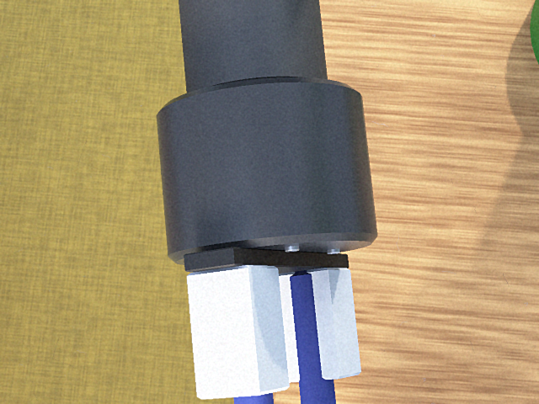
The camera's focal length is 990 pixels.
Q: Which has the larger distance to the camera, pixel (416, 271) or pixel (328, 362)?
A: Pixel (416, 271)
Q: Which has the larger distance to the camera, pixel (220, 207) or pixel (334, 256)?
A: Pixel (334, 256)
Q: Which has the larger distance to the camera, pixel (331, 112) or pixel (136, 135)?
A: Pixel (136, 135)
